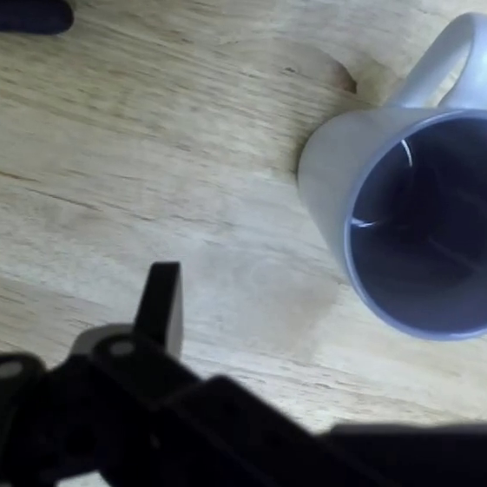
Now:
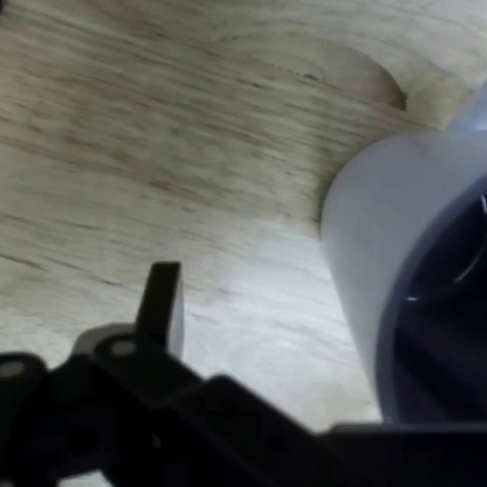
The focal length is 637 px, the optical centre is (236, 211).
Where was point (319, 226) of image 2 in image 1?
[296, 176]
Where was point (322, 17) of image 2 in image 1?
[298, 28]
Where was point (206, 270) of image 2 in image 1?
[216, 209]
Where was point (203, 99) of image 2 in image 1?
[214, 85]
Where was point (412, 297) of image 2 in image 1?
[366, 223]
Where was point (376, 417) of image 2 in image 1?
[336, 313]
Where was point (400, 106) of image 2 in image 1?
[352, 90]
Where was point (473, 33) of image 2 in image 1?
[402, 39]
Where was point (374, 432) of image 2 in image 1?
on the gripper
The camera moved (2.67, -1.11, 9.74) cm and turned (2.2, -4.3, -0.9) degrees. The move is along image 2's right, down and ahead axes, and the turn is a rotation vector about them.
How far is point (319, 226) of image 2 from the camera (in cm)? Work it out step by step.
Match in image 1: (296, 176)
Lens distortion: small
With the camera's turn undone = (296, 176) rotated by (-2.2, 4.3, 0.9) degrees = (345, 202)
Shift in x = 345 - 319 = 26 px
Pixels from centre = 345 - 236 = 109 px
Depth = (focal length × move right - pixels from centre × move ahead) / shift = (637 × 2.67 - 109 × 9.74) / 26 = (1700.79 - 1061.66) / 26 = 639.13 / 26 = 24.6 cm
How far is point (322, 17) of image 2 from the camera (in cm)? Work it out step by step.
Match in image 1: (298, 28)
Lens distortion: small
With the camera's turn undone = (298, 28) rotated by (-2.2, 4.3, 0.9) degrees = (349, 54)
Shift in y = 54 - 17 = 37 px
Pixels from centre = 54 - 211 = -157 px
Depth = (focal length × move down - pixels from centre × move ahead) / shift = (637 × (-1.11) - (-157) × 9.74) / 37 = (-707.07 - (-1529.18)) / 37 = 822.11 / 37 = 22.2 cm
